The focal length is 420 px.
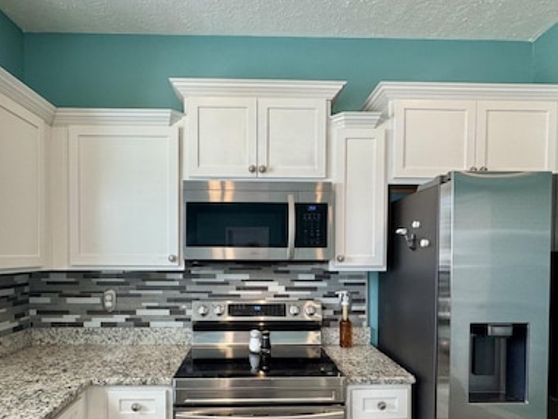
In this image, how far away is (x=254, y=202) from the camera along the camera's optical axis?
7.10 ft

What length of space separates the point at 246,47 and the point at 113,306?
1.70 m

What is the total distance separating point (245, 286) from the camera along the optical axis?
2448 mm

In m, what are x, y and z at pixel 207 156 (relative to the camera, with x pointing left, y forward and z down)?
(0.37, 2.17, -0.26)

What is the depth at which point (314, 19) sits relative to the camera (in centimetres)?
246

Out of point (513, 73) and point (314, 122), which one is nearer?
point (314, 122)

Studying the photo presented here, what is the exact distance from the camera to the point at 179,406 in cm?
171

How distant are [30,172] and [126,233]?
517 millimetres

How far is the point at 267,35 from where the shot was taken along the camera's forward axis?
2621 mm

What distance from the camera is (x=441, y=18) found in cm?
249

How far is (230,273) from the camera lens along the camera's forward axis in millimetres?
2446

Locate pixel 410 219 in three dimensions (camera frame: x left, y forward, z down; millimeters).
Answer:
(-615, 2040, 57)

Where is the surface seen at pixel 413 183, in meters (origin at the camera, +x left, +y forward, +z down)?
(-0.69, 2.28, -0.12)

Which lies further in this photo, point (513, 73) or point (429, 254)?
point (513, 73)

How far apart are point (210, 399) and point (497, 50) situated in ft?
8.41

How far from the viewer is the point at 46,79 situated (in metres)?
2.53

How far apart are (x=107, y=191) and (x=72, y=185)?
7.0 inches

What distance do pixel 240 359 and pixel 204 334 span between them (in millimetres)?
299

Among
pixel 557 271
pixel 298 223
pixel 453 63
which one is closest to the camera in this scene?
pixel 557 271

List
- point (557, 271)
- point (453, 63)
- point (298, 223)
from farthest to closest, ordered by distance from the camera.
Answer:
1. point (453, 63)
2. point (298, 223)
3. point (557, 271)

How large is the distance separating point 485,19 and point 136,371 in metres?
2.56

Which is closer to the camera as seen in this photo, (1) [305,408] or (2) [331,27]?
(1) [305,408]

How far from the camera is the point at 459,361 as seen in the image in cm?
160
